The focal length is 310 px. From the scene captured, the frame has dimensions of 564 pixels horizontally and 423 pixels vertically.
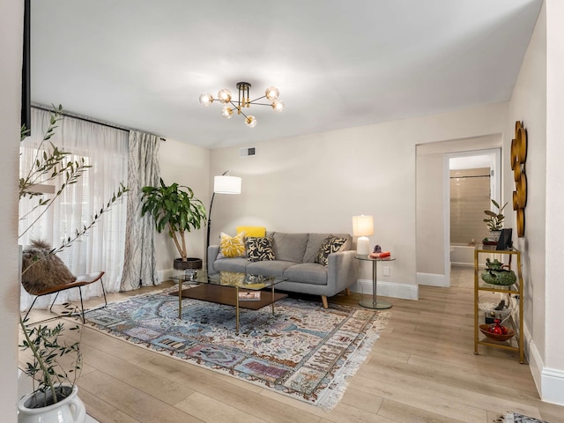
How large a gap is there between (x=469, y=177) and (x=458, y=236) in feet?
4.92

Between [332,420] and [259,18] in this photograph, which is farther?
[259,18]

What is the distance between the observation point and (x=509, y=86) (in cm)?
326

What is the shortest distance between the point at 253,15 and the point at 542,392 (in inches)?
121

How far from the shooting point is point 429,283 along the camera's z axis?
5.12 meters

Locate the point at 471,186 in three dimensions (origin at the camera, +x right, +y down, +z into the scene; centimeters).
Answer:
(471, -62, 766)

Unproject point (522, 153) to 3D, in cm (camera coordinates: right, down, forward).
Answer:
(205, -49, 263)

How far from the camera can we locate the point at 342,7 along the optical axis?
80.4 inches

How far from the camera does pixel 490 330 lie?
8.45 feet

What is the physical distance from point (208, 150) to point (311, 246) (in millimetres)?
3069

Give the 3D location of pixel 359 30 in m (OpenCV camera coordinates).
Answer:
(0.57, -1.34, 2.28)

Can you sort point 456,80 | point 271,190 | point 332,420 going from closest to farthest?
point 332,420
point 456,80
point 271,190

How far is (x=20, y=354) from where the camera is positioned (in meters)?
2.51

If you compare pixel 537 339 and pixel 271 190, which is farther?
pixel 271 190

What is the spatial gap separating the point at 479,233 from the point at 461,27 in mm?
6580

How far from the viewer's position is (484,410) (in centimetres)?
181

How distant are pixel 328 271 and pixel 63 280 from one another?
9.41 feet

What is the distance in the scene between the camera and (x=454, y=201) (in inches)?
310

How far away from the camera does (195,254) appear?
5.94 m

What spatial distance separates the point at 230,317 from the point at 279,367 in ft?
3.95

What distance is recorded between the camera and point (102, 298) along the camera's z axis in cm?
423

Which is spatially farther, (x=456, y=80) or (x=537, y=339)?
(x=456, y=80)

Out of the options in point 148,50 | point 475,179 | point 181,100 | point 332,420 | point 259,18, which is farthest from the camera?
point 475,179
